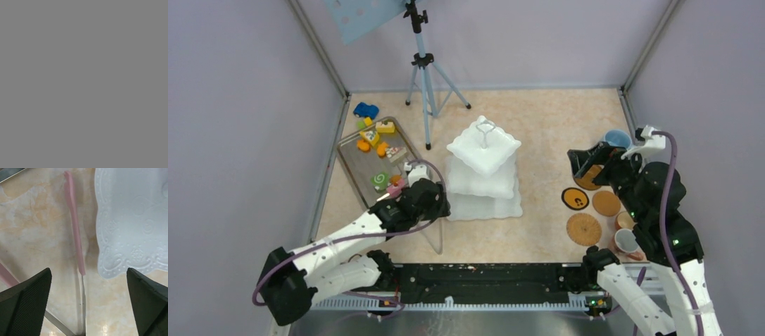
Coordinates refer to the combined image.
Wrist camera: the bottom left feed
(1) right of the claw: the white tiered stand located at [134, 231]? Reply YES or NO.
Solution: YES
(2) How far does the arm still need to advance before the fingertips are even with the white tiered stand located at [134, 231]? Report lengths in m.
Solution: 0.089m
